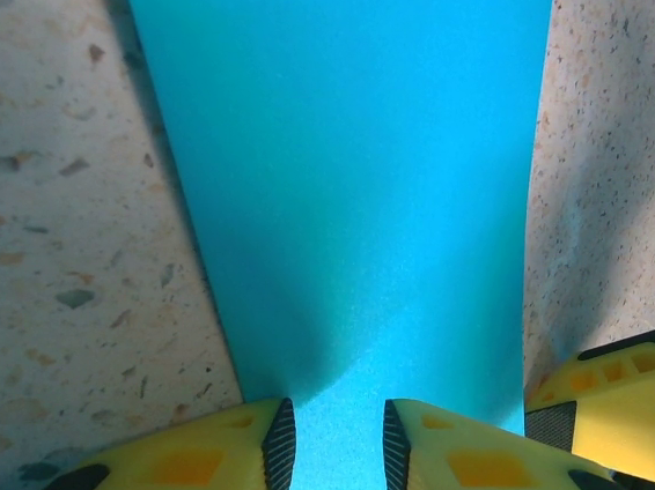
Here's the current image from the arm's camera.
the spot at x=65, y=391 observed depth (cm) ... 6.3
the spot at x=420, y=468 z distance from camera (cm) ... 6.2
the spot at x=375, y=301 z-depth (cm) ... 10.1
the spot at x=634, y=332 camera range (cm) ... 26.1
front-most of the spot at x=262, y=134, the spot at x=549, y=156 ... spot at x=262, y=134
